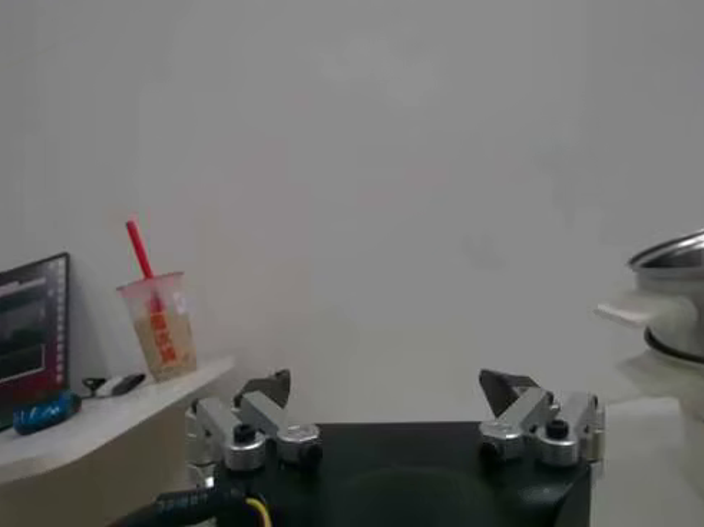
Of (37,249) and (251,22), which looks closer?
(251,22)

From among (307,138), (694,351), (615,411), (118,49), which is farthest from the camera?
(118,49)

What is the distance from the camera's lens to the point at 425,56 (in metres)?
0.709

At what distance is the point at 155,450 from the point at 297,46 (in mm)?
722

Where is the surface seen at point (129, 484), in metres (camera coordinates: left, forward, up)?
(0.397, 0.837, -0.396)

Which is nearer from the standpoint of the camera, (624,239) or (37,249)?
(624,239)

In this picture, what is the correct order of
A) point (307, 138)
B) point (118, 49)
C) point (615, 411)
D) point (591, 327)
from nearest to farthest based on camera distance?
point (615, 411), point (591, 327), point (307, 138), point (118, 49)

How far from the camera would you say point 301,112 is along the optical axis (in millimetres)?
751

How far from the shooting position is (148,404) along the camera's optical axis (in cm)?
54.0

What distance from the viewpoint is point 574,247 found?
0.678m

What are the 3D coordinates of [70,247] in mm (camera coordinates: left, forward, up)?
(503, 848, 29)

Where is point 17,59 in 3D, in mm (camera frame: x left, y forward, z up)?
(596, 848, 364)

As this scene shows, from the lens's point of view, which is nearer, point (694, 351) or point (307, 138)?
point (694, 351)

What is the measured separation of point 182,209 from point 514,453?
745mm

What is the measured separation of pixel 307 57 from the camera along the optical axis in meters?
0.746

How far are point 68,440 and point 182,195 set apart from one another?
456mm

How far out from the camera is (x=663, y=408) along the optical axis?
0.585 m

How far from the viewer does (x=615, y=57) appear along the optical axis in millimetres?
656

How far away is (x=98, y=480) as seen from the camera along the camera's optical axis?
848 mm

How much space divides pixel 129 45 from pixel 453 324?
71.1 centimetres

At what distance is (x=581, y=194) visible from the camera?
0.672m

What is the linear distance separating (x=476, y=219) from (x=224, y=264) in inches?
16.23

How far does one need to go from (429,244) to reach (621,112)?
1.062 ft
